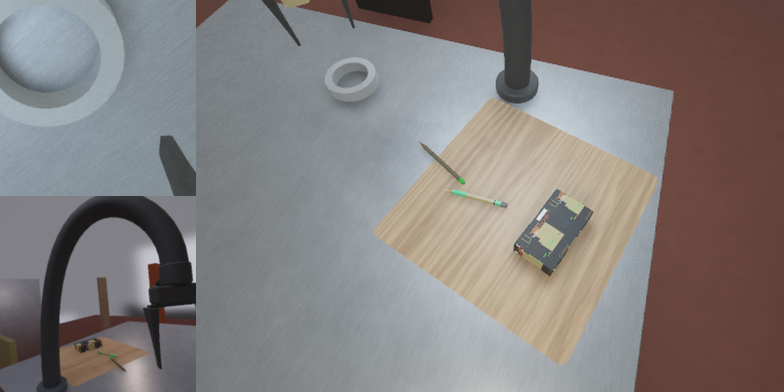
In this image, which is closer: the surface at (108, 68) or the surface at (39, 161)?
The surface at (108, 68).
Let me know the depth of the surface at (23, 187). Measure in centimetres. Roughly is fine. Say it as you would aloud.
Thirty-four centimetres.
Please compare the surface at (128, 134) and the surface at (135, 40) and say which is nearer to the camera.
The surface at (135, 40).
